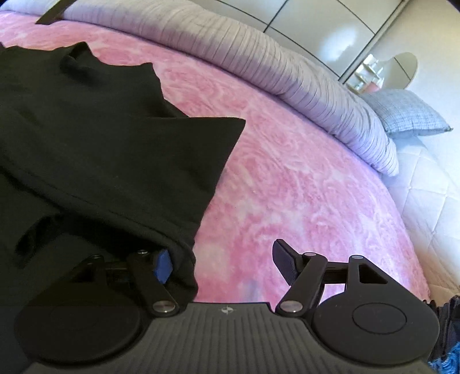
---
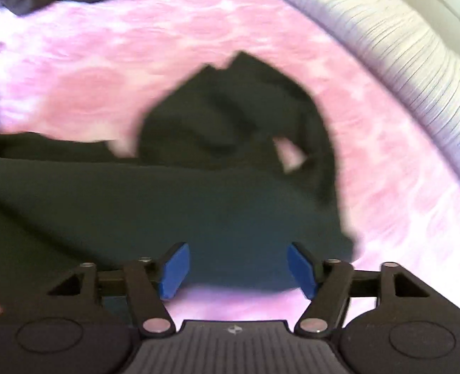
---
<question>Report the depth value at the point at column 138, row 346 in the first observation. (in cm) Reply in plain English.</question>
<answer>The distance between the lens and the point at column 138, row 346 in the first observation is 4.0 cm.</answer>
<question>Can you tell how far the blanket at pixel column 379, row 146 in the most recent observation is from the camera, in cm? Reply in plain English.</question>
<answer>The distance between the lens and the blanket at pixel column 379, row 146 in the most recent observation is 40.1 cm.</answer>
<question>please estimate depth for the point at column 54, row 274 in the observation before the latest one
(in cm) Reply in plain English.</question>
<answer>The point at column 54, row 274 in the observation before the latest one appears at a camera distance of 9.3 cm.</answer>
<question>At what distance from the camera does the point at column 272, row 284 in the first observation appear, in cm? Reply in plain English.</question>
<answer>The range from the camera to the point at column 272, row 284 in the first observation is 17.5 cm.</answer>
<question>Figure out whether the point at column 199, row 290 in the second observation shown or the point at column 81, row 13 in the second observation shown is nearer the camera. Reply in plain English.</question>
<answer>Weighing the point at column 81, row 13 in the second observation shown against the point at column 199, row 290 in the second observation shown for camera distance, the nearer is the point at column 199, row 290 in the second observation shown.</answer>
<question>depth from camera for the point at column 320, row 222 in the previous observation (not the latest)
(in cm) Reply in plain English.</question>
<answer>The point at column 320, row 222 in the previous observation (not the latest) sits 27.5 cm from the camera.</answer>
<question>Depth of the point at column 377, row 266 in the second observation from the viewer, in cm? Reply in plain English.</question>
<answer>The distance from the camera to the point at column 377, row 266 in the second observation is 30.2 cm.</answer>
